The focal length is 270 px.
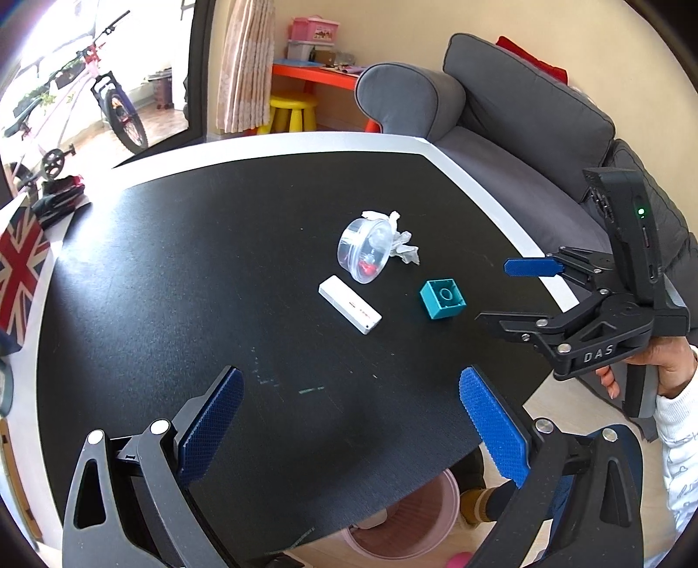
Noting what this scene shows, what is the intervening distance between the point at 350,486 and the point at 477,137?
1.101 meters

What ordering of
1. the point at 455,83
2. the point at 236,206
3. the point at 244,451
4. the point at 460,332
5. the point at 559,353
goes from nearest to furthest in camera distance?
1. the point at 559,353
2. the point at 244,451
3. the point at 460,332
4. the point at 236,206
5. the point at 455,83

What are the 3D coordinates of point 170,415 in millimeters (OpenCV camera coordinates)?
(-130, 85, 146)

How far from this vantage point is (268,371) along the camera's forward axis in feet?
0.609

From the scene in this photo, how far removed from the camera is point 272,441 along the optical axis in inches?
6.19

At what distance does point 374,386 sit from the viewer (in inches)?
7.75

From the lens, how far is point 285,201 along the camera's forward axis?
299mm

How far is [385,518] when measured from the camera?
445 millimetres

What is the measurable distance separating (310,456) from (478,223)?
381 mm

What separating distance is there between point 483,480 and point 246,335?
642mm

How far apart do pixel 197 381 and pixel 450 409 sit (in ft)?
0.653

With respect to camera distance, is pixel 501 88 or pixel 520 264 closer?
pixel 520 264

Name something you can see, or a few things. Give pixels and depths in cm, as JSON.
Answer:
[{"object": "pink bin", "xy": [410, 516], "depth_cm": 42.4}]

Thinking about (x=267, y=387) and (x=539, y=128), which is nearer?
(x=267, y=387)

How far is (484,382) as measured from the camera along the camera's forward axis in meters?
0.092

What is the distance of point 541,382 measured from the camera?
0.755 feet

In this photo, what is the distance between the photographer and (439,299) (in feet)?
0.782

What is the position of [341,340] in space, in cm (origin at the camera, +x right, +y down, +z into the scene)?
(-0.9, 3.5, 21.4)
